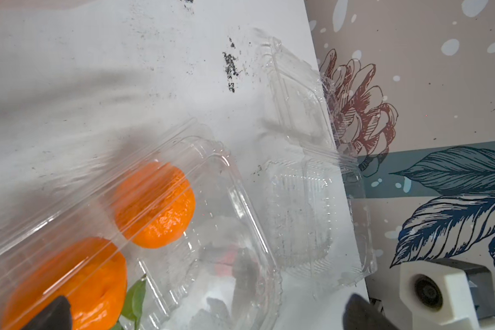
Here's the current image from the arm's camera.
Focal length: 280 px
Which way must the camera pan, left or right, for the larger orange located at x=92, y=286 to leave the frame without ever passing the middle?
right

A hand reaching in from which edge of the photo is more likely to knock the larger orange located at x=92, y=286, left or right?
left

